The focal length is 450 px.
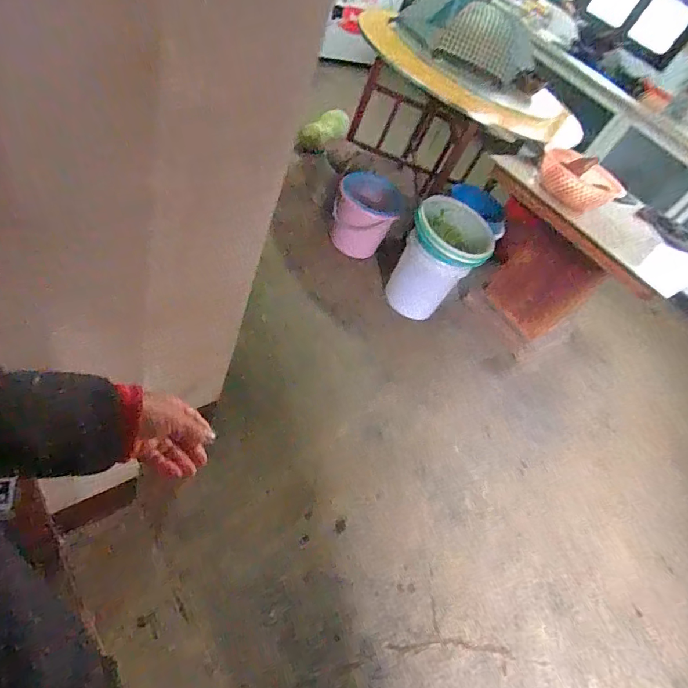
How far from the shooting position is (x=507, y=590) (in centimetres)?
140.3

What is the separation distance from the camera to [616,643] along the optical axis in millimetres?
1403

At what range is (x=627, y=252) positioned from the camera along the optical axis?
190.0 cm

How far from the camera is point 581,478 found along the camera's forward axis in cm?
179.9

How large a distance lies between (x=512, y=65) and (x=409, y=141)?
22.84 inches

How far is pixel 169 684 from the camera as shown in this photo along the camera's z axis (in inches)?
40.31

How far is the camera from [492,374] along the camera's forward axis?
2028 millimetres

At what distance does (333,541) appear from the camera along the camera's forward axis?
4.356ft

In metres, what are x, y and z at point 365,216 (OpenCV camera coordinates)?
(0.096, -0.560, 1.967)

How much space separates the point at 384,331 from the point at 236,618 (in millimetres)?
1199

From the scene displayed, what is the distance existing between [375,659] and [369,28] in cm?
249.8

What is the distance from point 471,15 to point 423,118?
45.5 centimetres

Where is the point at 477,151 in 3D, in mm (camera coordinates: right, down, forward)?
(658, -953, 2208)

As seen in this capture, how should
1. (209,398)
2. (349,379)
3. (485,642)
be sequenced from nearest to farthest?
(209,398)
(485,642)
(349,379)

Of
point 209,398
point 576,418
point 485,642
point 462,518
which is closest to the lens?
point 209,398

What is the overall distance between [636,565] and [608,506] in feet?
0.73

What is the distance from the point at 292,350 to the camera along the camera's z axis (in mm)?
1707

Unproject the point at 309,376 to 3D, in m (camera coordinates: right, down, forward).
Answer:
(-0.130, 0.121, 1.686)

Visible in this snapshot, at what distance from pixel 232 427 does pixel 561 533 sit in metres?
1.24

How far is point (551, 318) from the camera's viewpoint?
6.559 feet

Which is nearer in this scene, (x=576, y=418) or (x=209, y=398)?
(x=209, y=398)

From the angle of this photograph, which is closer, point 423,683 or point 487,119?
point 423,683

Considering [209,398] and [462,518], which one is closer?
[209,398]
